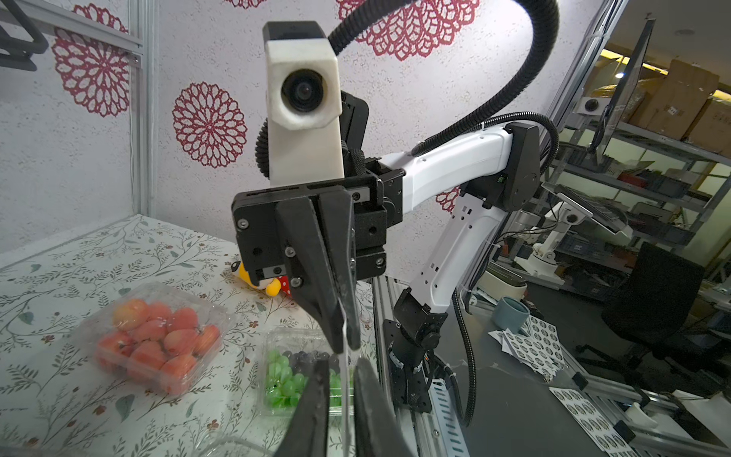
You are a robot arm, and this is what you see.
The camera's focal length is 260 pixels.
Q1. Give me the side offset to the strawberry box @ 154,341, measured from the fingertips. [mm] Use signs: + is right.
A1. -275

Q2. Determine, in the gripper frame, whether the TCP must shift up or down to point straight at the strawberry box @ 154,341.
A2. down

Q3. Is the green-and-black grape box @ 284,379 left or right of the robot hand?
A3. left

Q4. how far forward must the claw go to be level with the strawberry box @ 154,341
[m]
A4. 0.194

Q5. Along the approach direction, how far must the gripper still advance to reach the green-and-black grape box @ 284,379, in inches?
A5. 6.8

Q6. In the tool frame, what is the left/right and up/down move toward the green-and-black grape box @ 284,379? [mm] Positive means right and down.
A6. (-91, 265)

